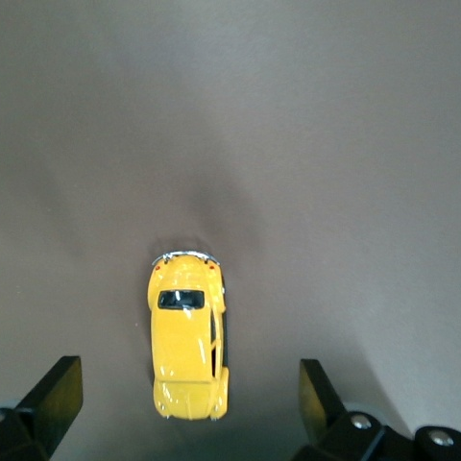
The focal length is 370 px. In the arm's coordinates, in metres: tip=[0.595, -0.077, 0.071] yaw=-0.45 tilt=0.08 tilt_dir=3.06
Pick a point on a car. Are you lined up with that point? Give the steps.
Car: pixel (186, 336)
Going straight down, the gripper lands at: (204, 327)
Offset right in the picture ≈ -0.010 m
Offset up in the picture ≈ -0.005 m
Picture right, in the arm's axes = (cos(yaw), sin(yaw)) = (cos(-0.45), sin(-0.45)) = (0.900, -0.435)
Picture up, in the arm's axes = (-sin(yaw), cos(yaw)) = (0.435, 0.900)
Move = offset right · picture right + offset up · picture up = -0.010 · (0.900, -0.435) + (-0.005) · (0.435, 0.900) = (-0.011, 0.000) m
Target = tip + move = (0.595, -0.077) + (-0.011, 0.000) = (0.584, -0.077) m
Length of the move = √((-0.011)² + 0.000²) = 0.011 m
Lined up (within 0.02 m)? 0.011 < 0.02, so yes
